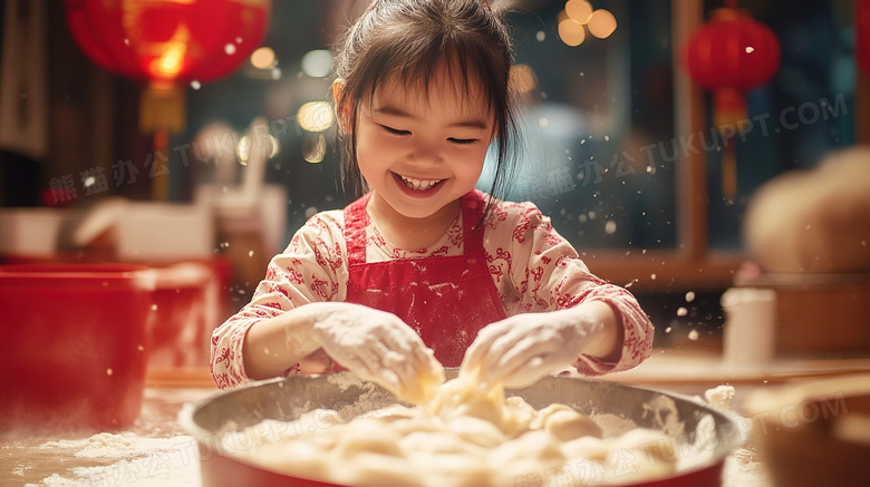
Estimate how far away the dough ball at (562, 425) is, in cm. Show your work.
Edges: (540, 409), (599, 437)
Actual span ≈ 6.4 cm
Apparent span = √((599 - 540)² + (437 - 409)²) = 65 px
Focal length ≈ 760 px
Depth = focal length · actual span / apparent span = 760 · 6.4 / 65 = 74.8 cm
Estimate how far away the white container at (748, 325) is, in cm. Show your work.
Edges: (748, 287), (748, 363)
Actual span ≈ 23.6 cm
Apparent span = 363 - 287 = 76 px
Depth = focal length · actual span / apparent span = 760 · 23.6 / 76 = 236.0 cm
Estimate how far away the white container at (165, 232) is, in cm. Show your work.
Edges: (117, 232), (212, 232)
Actual span ≈ 37.7 cm
Apparent span = 212 - 117 = 95 px
Depth = focal length · actual span / apparent span = 760 · 37.7 / 95 = 301.6 cm
